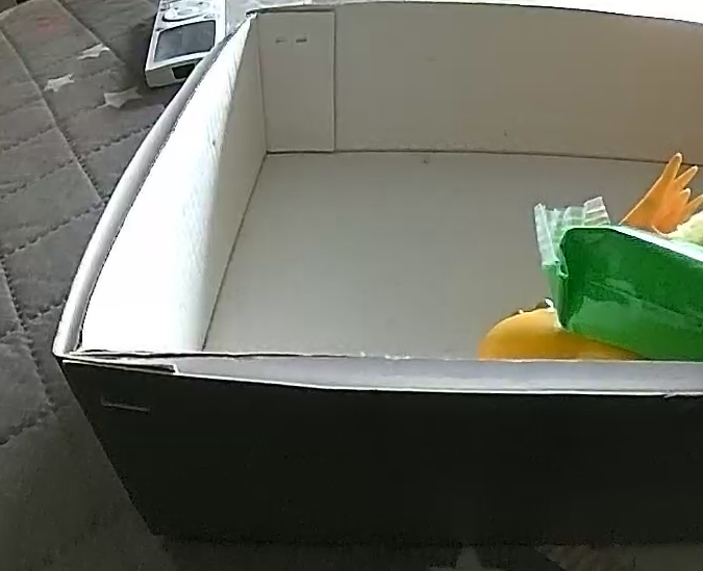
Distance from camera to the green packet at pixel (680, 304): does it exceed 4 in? yes
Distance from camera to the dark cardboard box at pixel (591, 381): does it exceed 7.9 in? no
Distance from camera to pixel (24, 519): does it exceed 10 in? no
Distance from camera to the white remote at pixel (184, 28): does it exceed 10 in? yes
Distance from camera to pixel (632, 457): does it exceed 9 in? no
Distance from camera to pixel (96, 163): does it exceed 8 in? yes
